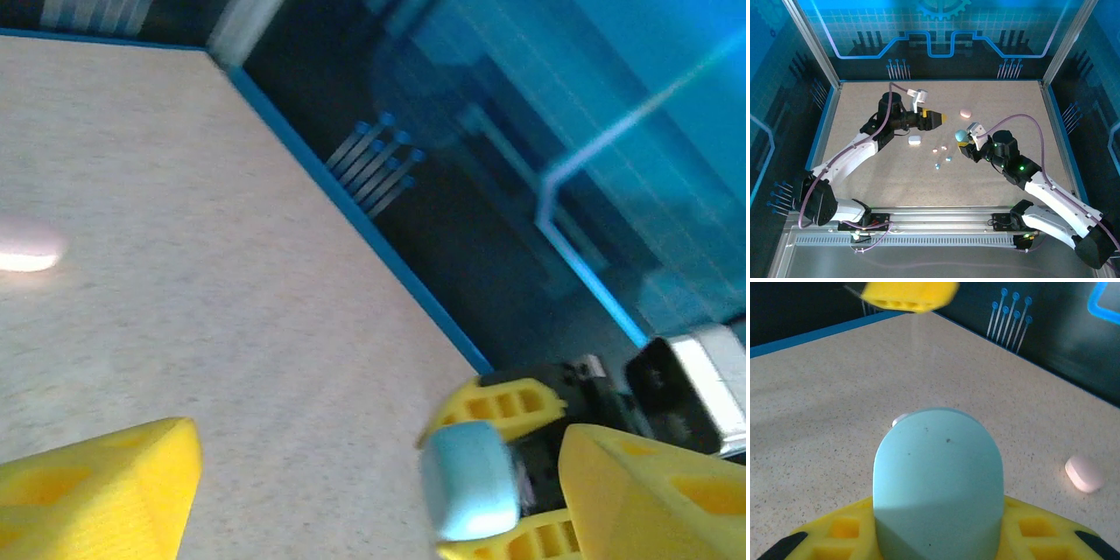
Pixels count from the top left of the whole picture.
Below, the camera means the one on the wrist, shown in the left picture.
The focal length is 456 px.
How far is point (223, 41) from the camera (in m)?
0.72
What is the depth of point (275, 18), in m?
0.71
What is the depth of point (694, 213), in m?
0.57
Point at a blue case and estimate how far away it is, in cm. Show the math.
Pixel: (466, 478)
Endpoints: (461, 424), (478, 538)
Apparent size = √((478 - 461)² + (538 - 424)²) = 115 px
Actual size ≈ 4.0 cm
Depth = focal length · actual size / apparent size = 456 · 4.0 / 115 = 15.9 cm
